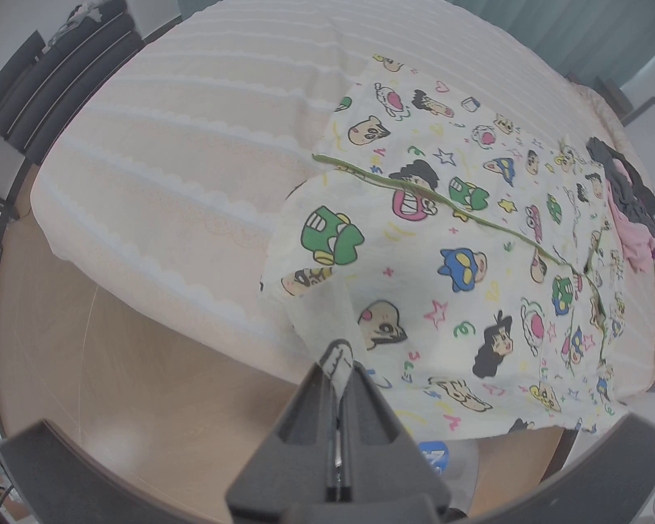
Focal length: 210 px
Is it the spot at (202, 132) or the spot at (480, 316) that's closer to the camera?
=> the spot at (480, 316)
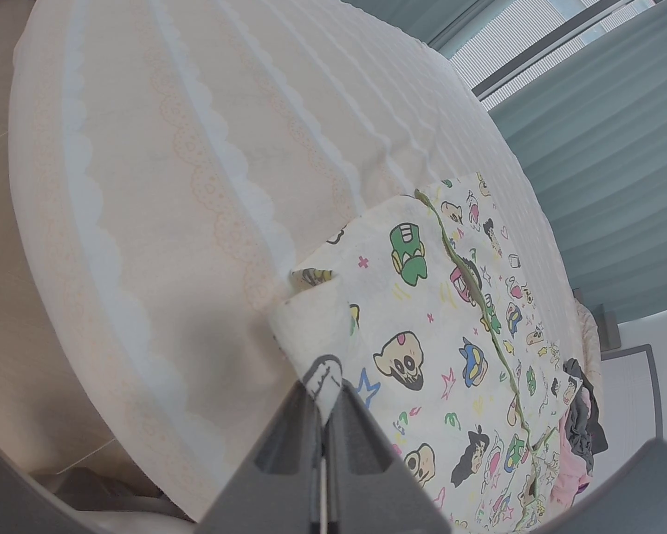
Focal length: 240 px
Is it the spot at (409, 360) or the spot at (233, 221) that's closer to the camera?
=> the spot at (233, 221)
